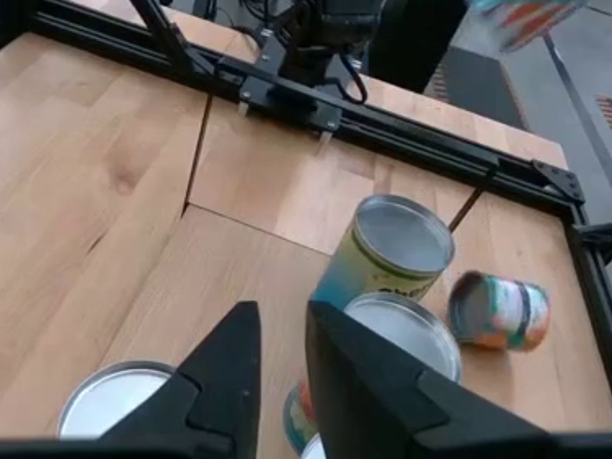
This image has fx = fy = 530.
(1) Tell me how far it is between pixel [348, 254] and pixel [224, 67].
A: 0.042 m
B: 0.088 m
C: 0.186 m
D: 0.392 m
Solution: D
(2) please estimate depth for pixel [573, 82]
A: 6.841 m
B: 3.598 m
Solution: B
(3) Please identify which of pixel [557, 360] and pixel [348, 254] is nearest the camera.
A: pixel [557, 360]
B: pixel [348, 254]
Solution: B
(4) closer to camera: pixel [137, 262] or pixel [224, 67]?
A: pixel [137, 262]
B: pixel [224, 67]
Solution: A
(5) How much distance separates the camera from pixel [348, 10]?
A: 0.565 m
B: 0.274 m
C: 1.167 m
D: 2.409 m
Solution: A
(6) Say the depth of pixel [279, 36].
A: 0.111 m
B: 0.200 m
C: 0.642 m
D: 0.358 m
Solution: C
